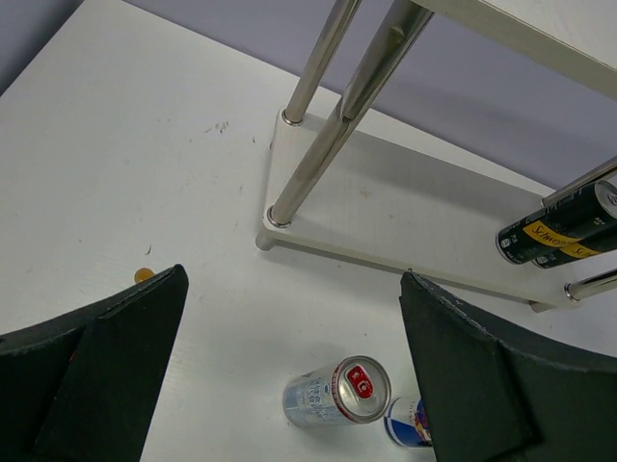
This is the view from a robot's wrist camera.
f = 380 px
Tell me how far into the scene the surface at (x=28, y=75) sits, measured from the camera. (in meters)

0.464 meters

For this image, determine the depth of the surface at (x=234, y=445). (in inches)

14.5 inches

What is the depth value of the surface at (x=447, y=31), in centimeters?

54.5 centimeters

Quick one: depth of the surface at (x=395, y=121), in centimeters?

68.9 centimeters

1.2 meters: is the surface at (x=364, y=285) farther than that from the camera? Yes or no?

No

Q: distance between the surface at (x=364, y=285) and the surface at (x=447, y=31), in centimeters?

38.9 centimeters

